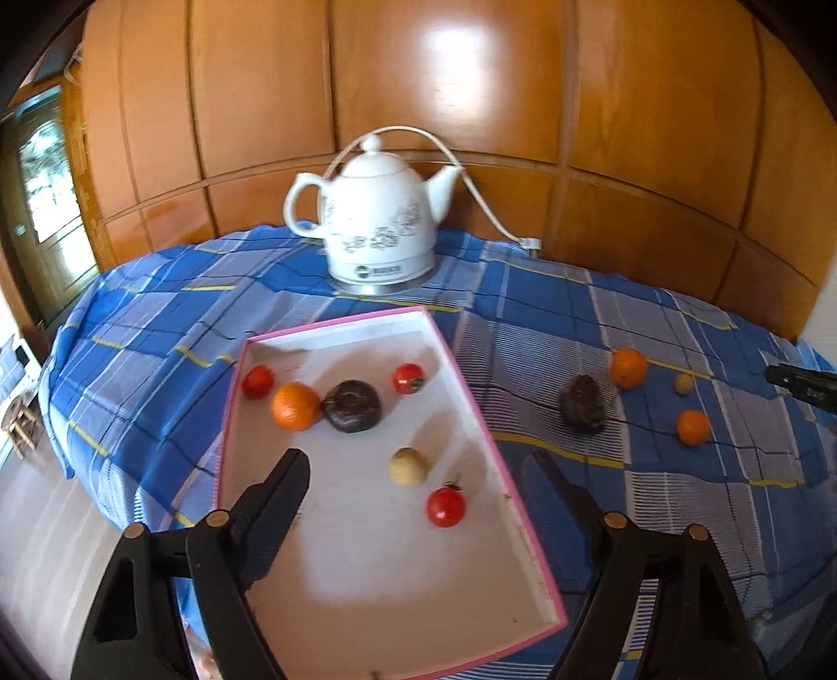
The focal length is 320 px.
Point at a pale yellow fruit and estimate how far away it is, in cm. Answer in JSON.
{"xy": [408, 466], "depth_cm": 19.8}
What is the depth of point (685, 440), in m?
0.22
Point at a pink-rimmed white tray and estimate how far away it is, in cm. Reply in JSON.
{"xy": [367, 591], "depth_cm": 15.6}
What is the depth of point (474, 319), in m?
0.34
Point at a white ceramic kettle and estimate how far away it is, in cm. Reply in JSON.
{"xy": [382, 216], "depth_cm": 33.8}
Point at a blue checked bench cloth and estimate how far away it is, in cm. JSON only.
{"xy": [144, 405], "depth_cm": 24.5}
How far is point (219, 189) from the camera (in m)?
0.57
